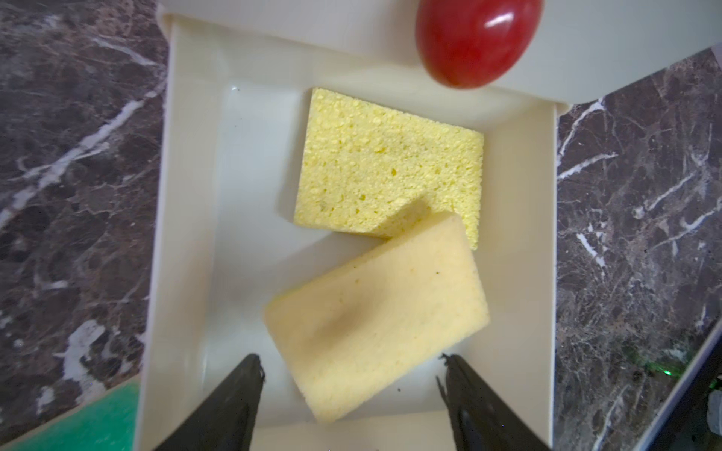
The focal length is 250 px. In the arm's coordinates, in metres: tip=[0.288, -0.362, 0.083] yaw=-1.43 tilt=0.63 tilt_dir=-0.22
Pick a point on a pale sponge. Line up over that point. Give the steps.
Pale sponge: pixel (375, 309)
Where the gripper would land: (337, 341)
Error right in the image: about 0.019 m
Error up in the image: about 0.013 m
Image right, in the arm's axes = (cos(yaw), sin(yaw)) = (cos(-1.43), sin(-1.43)) = (0.140, -0.990)
Image up, in the arm's axes = (-sin(yaw), cos(yaw)) = (0.990, 0.140)
Move = error right * image right + error up * image up = 0.019 * (0.140, -0.990) + 0.013 * (0.990, 0.140) = (0.016, -0.017) m
Target = tip + move = (0.288, -0.362) + (0.016, -0.017) = (0.304, -0.379) m
Distance to move = sqrt(0.016^2 + (-0.017)^2) = 0.023 m
Lined up to begin with (within 0.02 m)? 0.023 >= 0.02, so no
